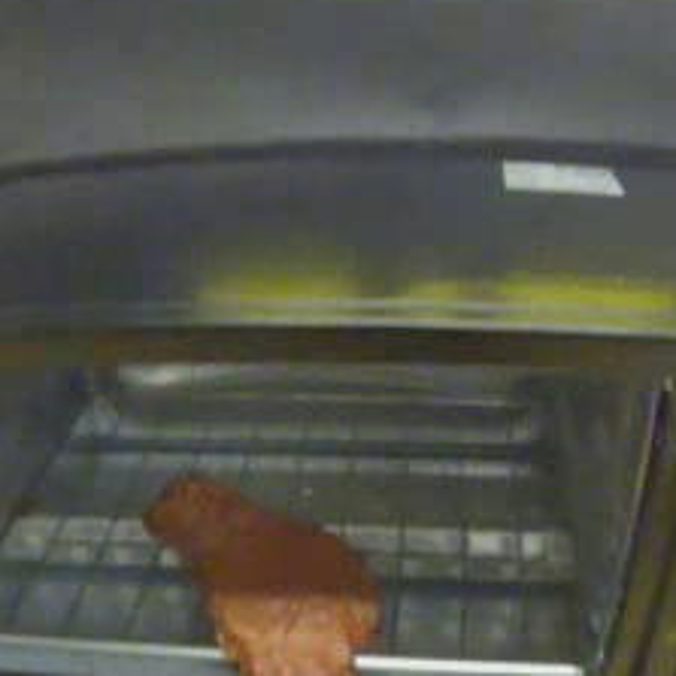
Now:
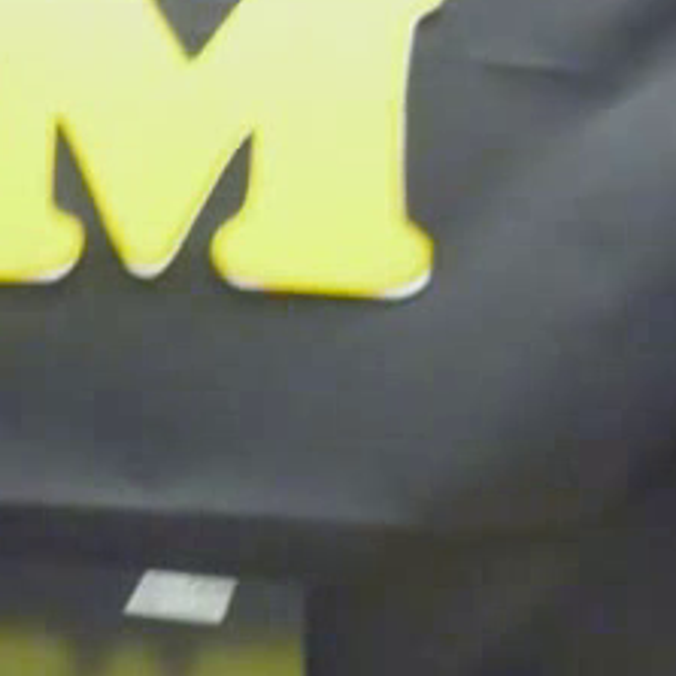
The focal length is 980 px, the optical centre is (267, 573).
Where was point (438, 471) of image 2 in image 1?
out of view
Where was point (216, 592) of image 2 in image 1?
[597, 176]
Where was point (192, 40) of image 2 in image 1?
out of view
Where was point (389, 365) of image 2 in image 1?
out of view
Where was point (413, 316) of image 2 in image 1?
out of view
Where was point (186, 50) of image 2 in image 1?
out of view
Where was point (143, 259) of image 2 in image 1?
out of view
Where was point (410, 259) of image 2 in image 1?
out of view
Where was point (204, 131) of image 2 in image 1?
out of view
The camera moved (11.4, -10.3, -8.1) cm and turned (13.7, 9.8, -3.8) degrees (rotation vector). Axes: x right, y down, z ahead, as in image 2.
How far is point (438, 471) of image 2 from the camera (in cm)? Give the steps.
In image 1: out of view, so can't triangulate
Estimated depth ≈ 68.7 cm
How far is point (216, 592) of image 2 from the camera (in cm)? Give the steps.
In image 1: (597, 176)
Lens distortion: too large to triangulate
Estimated depth ≈ 53.7 cm
